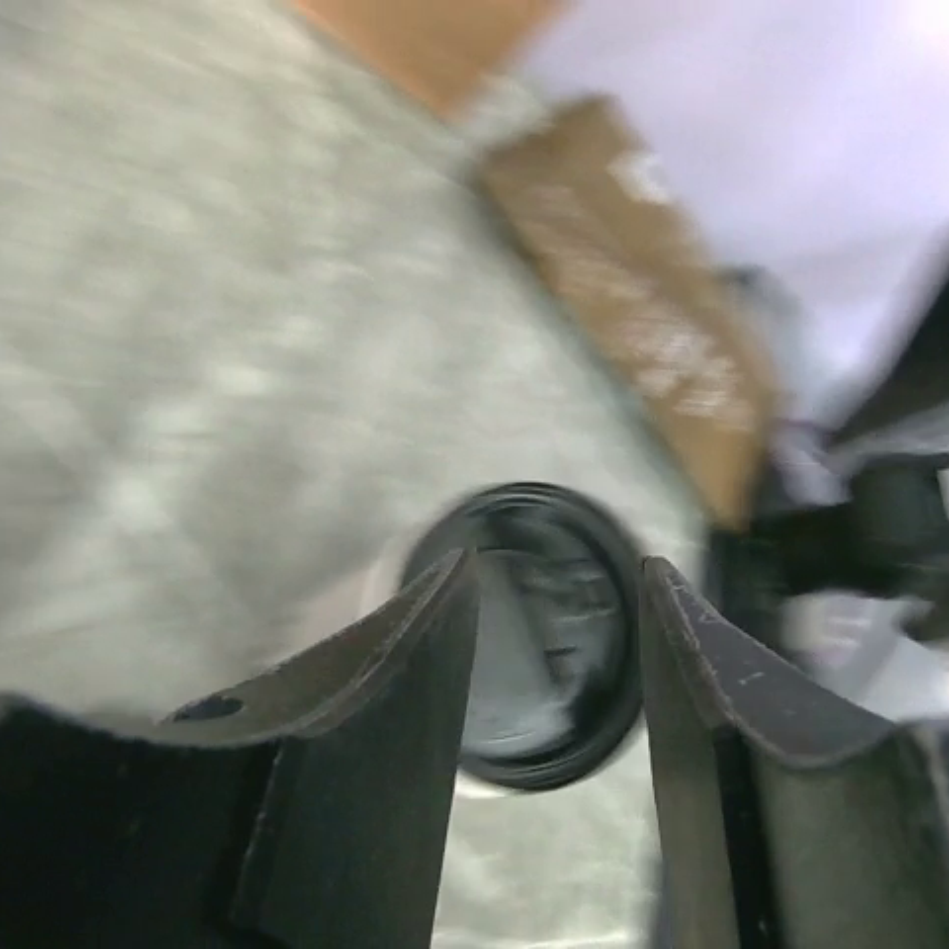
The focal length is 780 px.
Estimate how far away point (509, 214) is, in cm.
44.9
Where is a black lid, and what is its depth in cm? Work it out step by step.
Position in the image: (554, 700)
Edges: (497, 489), (586, 776)
Apparent size = √((586 − 497)² + (776 − 489)²) = 300 px
True size ≈ 9.0 cm
Depth = focal length × true size ÷ apparent size = 780 × 9.0 ÷ 300 = 23.4 cm
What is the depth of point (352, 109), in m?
0.409
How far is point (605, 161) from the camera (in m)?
0.529
